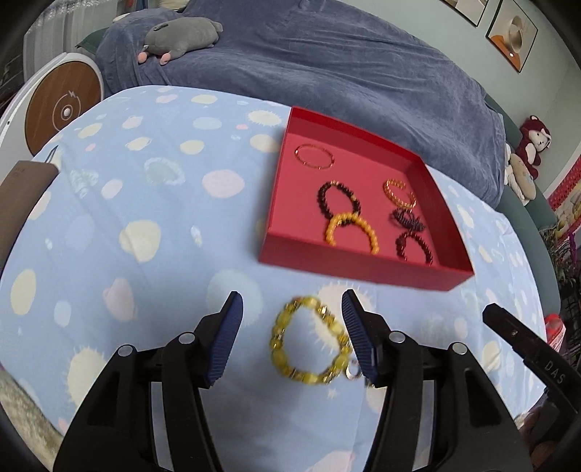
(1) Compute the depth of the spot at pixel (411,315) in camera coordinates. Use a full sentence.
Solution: The camera sees the spot at pixel (411,315) at a depth of 19.9 cm.
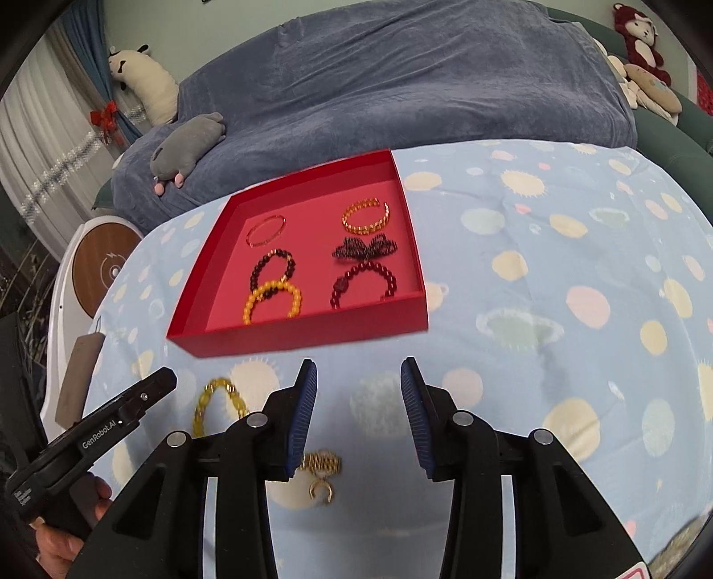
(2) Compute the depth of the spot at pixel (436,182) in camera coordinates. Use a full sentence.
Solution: The camera sees the spot at pixel (436,182) at a depth of 33.1 cm.
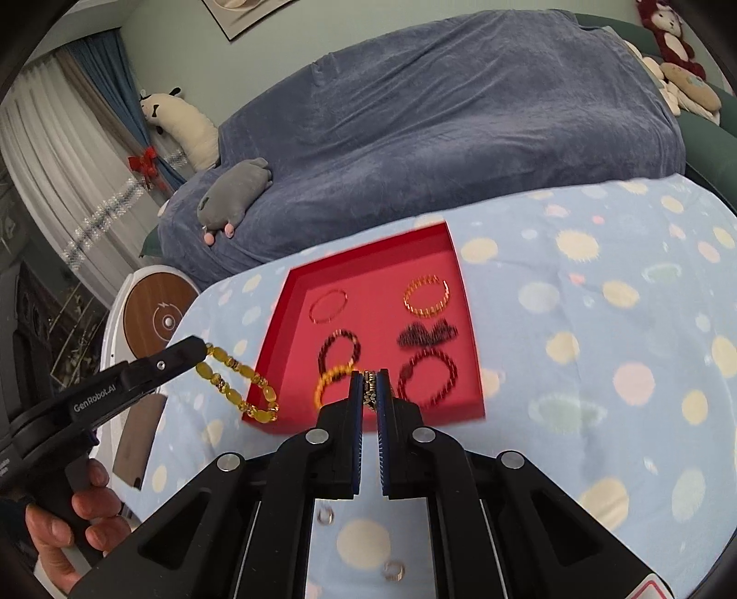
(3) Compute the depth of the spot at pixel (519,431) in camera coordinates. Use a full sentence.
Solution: The camera sees the spot at pixel (519,431) at a depth of 19.8 cm.
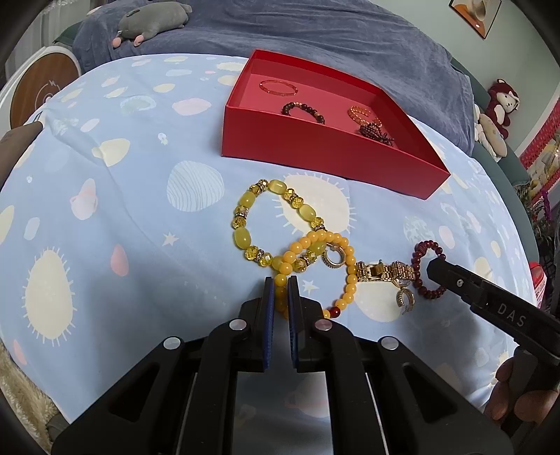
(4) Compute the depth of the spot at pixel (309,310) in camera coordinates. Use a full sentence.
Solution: The camera sees the spot at pixel (309,310) at a depth of 9.0 cm.
